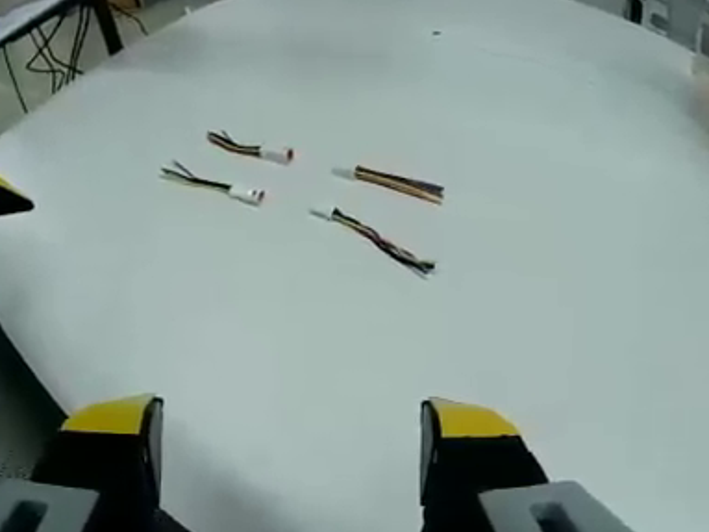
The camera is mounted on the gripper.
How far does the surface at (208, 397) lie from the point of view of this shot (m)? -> 0.184 m.
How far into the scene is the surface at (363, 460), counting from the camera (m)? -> 0.168 m.
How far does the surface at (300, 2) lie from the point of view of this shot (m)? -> 0.610 m.
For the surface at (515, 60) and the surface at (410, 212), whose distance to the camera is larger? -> The surface at (515, 60).
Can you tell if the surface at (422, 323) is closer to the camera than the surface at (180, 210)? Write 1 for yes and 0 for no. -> 1
